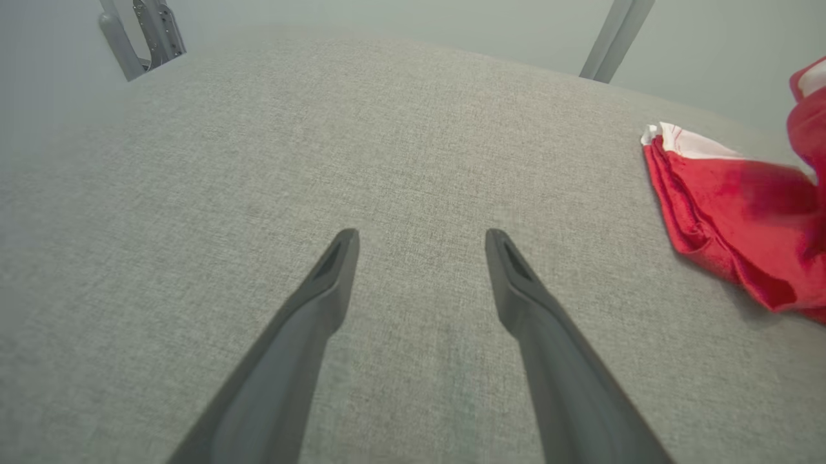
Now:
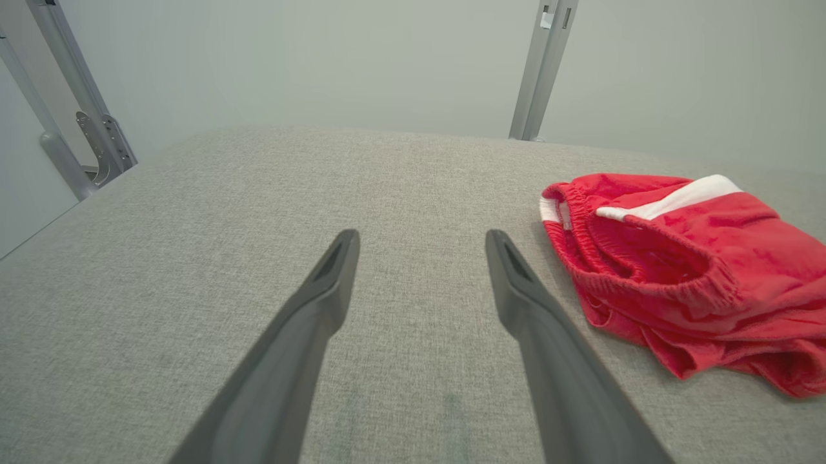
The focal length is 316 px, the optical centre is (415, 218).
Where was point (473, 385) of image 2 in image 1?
[556, 283]
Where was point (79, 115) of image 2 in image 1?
[136, 2]
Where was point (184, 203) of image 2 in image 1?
[260, 80]
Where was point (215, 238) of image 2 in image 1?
[294, 115]
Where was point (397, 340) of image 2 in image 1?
[480, 231]
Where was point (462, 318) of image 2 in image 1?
[546, 224]
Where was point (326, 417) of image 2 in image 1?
[411, 283]
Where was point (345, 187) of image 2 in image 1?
[423, 89]
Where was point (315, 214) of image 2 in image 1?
[394, 109]
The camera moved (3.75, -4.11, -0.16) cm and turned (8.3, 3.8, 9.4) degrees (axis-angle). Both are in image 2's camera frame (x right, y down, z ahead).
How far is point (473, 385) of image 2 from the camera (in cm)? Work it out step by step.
In image 1: (556, 283)
Lens distortion: small
With the camera's turn undone = (556, 283) rotated by (-8.3, -3.8, -9.4) degrees = (549, 307)
Parallax in y = 307 − 385 = -78 px
Pixels from centre = 307 − 218 = 89 px
Depth = (focal length × move down − pixels from centre × move ahead) ÷ parallax = (316 × (-4.11) − 89 × (-0.16)) ÷ (-78) = (-1298.76 − (-14.24)) ÷ (-78) = -1284.52 ÷ (-78) = 16.5 cm
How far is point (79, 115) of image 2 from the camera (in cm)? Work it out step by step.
In image 1: (136, 2)
Lens distortion: too large to triangulate
Estimated depth ≈ 68.0 cm
